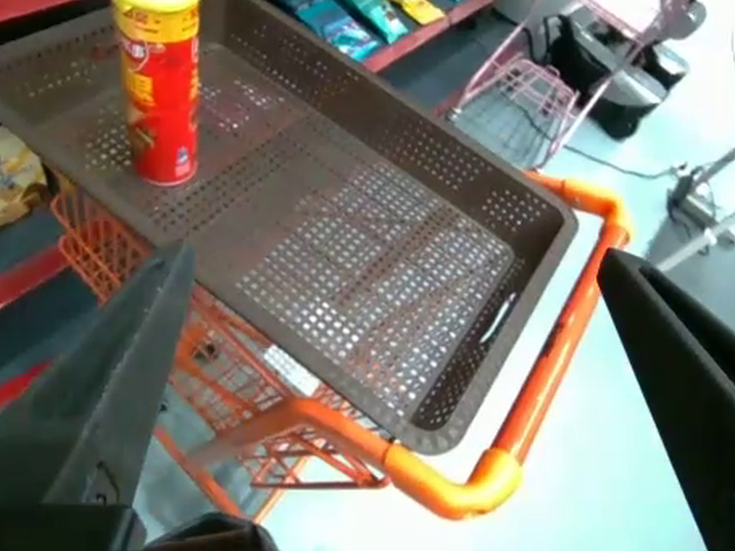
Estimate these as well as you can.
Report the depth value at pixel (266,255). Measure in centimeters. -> Approximately 54.3 centimeters.
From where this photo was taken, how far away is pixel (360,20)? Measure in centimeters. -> 123.5 centimeters from the camera.
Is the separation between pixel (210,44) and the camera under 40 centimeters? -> no
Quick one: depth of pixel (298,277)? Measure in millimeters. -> Close to 540 millimeters.
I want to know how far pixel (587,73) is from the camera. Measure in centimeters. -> It's 209.9 centimeters away.
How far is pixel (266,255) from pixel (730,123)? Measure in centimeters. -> I'd say 287.3 centimeters.
